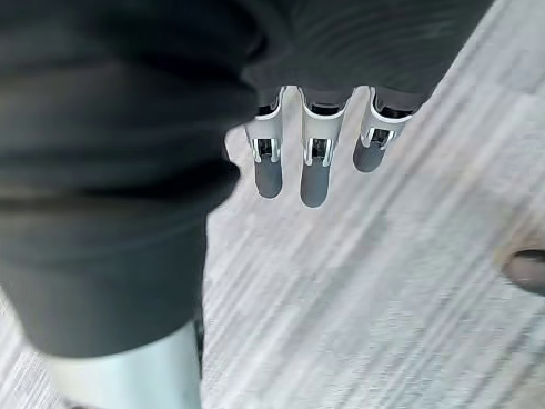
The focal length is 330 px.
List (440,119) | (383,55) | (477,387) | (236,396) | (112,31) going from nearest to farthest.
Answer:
1. (112,31)
2. (383,55)
3. (477,387)
4. (440,119)
5. (236,396)

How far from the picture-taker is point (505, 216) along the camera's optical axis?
490 millimetres

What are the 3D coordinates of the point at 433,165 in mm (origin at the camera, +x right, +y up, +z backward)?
(272, 67, -550)

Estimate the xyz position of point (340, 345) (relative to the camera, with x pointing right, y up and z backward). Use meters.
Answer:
(0.120, -0.248, -0.584)

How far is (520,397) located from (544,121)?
1.328ft

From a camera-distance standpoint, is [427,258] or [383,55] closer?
[383,55]

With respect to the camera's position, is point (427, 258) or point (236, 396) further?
point (236, 396)

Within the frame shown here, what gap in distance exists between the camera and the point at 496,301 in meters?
0.482

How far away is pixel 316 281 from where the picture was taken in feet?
2.039

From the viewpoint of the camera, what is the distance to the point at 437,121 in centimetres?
55.6

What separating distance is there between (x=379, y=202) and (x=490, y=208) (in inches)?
6.71

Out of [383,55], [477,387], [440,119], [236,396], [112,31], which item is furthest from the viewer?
[236,396]

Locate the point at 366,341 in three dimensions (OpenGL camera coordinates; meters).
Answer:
(0.162, -0.234, -0.563)

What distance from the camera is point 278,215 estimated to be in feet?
2.232

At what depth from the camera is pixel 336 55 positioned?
0.233ft

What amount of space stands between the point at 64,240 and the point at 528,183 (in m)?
0.601

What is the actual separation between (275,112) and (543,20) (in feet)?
2.040

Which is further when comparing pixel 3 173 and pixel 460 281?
pixel 460 281

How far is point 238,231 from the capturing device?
723mm

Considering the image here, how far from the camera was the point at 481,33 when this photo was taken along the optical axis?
0.541 meters

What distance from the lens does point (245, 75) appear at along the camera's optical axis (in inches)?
2.40

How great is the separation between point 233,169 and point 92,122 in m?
0.028

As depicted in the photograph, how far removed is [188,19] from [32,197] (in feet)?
0.100
